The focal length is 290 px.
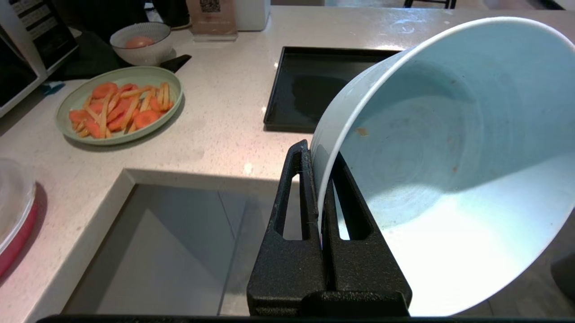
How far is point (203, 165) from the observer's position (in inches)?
16.48

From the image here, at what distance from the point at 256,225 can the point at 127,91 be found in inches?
33.87

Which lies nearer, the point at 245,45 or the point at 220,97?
the point at 220,97

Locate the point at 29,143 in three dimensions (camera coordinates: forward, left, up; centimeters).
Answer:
(45.4, 39.8, 3.7)

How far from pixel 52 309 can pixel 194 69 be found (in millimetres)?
445

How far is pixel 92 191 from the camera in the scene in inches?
15.39

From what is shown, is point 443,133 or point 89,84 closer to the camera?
point 443,133

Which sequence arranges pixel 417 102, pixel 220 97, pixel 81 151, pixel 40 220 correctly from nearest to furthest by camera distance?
pixel 417 102, pixel 40 220, pixel 81 151, pixel 220 97

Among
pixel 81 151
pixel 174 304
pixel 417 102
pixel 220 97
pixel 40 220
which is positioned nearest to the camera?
pixel 417 102

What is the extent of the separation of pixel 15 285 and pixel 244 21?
0.610 m

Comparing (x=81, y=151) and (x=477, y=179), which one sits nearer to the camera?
(x=477, y=179)

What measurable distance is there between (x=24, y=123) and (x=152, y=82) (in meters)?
0.214

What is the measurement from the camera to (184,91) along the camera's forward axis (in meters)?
0.538

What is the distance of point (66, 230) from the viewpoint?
13.90 inches

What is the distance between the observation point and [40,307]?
0.995 ft

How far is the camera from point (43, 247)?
338 millimetres

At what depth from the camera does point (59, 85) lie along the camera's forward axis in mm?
546

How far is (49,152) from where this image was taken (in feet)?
1.443

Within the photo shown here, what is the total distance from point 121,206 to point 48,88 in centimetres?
30.4

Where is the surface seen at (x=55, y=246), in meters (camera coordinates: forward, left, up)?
(0.339, 0.268, -0.092)

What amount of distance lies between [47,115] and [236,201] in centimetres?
68.7

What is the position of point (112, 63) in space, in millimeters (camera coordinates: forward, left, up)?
(565, 336, 200)

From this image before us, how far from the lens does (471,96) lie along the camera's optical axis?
190 mm
